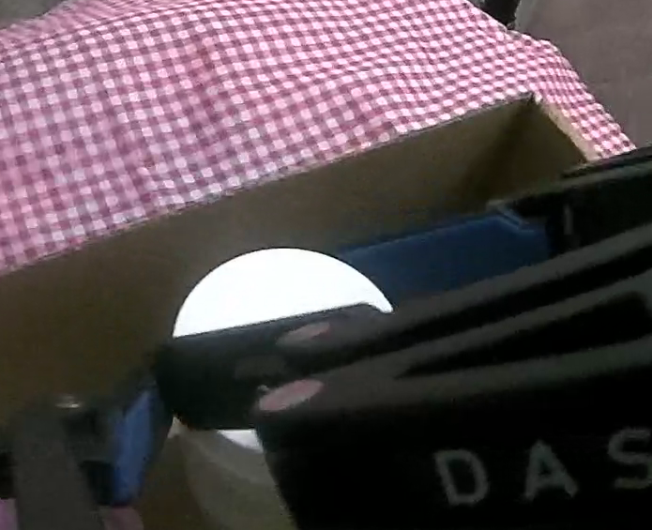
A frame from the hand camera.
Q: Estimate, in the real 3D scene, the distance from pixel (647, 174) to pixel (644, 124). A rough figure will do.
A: About 59 cm
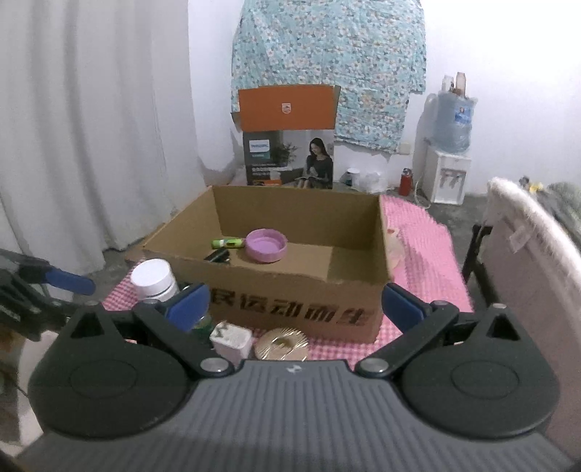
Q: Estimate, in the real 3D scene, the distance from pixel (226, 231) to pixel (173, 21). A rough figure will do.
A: About 141 cm
